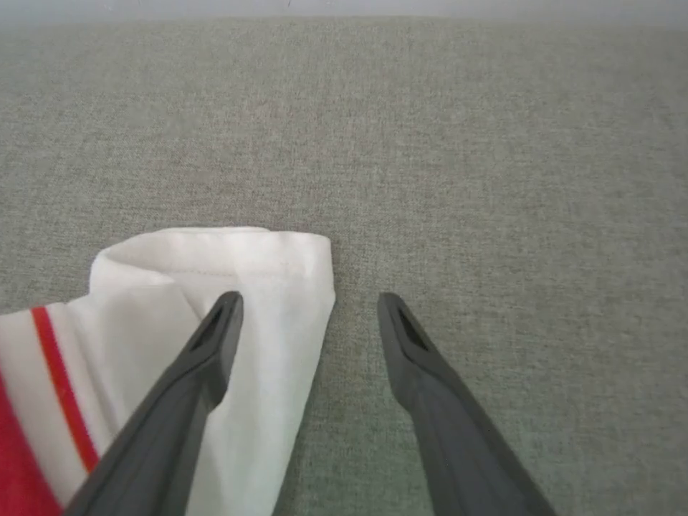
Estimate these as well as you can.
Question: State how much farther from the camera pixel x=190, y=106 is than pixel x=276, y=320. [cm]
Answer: Roughly 5.9 cm.

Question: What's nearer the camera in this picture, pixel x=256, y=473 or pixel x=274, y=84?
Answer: Pixel x=256, y=473.

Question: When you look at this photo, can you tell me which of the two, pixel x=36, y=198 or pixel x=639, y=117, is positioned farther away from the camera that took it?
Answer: Pixel x=639, y=117.

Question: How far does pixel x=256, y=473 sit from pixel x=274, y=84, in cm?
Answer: Roughly 18.2 cm.

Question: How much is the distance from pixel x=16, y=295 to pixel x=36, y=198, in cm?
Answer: Roughly 4.9 cm.

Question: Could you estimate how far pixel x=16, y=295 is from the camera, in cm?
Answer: Roughly 13.5 cm.

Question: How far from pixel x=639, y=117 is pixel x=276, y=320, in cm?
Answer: Roughly 20.9 cm.

